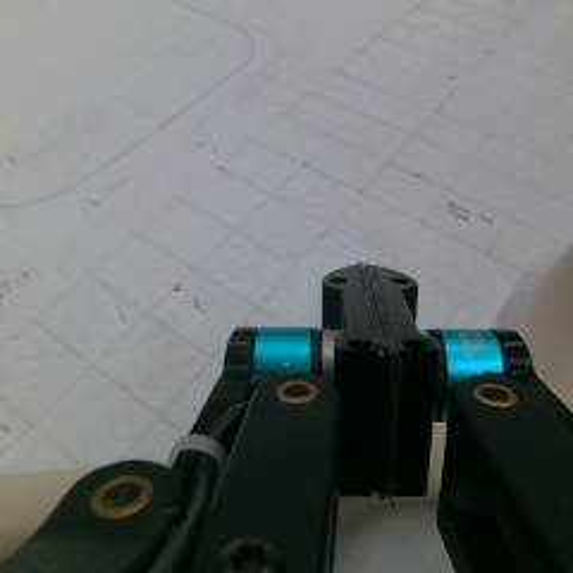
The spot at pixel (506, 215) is 0.000 m above the work surface.
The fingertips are 0.029 m off the work surface.
